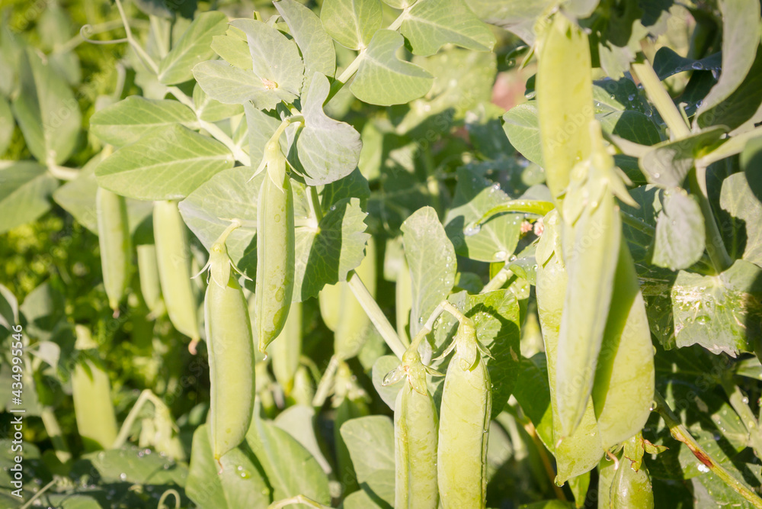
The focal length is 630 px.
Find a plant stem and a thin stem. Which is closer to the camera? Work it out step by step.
Plant stem: at (661, 100), depth ≈ 18.0 cm
Thin stem: at (375, 314), depth ≈ 24.8 cm
Compare the depths: 18.0 < 24.8
Answer: plant stem
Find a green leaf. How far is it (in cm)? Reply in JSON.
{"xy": [164, 164], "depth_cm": 26.6}
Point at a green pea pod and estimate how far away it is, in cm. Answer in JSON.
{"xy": [550, 323], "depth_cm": 18.8}
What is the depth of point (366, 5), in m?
0.231
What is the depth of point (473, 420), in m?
0.197
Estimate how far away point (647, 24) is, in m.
0.175
